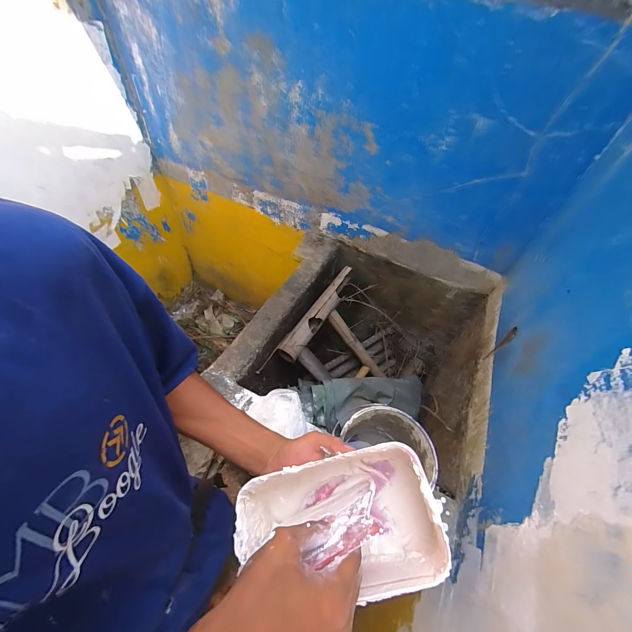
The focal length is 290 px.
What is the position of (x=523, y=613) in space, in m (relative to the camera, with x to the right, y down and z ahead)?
(0.274, 0.393, 0.388)

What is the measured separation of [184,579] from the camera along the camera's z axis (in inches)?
15.95

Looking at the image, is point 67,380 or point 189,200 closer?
point 67,380

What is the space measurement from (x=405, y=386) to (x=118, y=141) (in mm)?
1558

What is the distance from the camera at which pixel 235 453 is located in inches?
15.13

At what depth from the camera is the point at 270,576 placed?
0.674 feet

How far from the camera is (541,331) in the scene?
67.5 cm

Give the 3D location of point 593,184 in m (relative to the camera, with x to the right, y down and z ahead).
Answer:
(0.686, -0.326, 0.727)

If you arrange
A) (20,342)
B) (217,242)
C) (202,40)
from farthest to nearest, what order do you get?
(217,242)
(202,40)
(20,342)

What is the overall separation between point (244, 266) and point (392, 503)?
5.350ft

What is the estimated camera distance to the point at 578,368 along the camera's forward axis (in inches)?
18.83

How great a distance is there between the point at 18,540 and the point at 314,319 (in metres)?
0.98

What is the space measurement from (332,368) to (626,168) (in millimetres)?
1099

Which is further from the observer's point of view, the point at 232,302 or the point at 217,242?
the point at 232,302

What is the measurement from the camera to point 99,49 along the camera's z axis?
1.10 meters

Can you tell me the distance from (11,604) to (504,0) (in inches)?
46.33

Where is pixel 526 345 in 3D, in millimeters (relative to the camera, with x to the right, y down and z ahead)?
(508, 72, 711)

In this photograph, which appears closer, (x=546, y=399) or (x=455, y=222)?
(x=546, y=399)

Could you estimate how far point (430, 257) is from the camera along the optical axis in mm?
1159

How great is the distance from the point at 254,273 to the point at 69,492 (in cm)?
163.5

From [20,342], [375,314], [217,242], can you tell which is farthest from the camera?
[217,242]

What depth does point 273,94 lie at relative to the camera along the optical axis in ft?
3.30

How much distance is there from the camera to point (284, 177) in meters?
1.21
